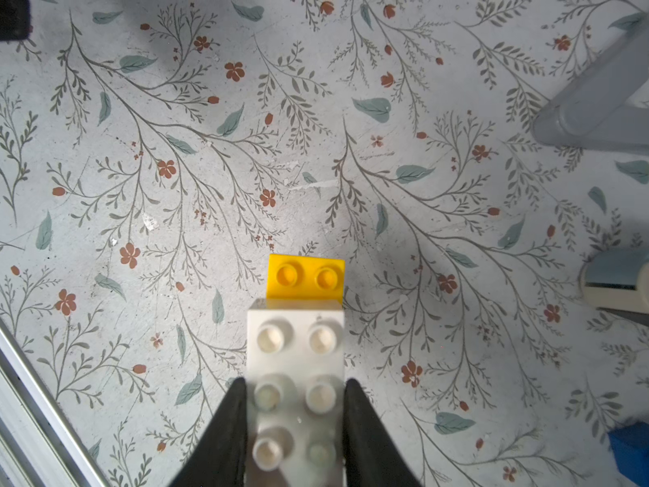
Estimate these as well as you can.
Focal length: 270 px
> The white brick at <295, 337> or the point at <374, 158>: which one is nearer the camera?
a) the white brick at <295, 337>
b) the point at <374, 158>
a
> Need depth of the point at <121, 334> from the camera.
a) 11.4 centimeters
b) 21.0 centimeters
b
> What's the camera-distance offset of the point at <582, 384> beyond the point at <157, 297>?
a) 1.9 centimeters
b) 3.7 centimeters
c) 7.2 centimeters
b
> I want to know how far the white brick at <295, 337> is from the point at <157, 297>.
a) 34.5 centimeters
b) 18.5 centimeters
b
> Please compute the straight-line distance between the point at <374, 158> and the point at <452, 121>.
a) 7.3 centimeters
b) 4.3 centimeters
a
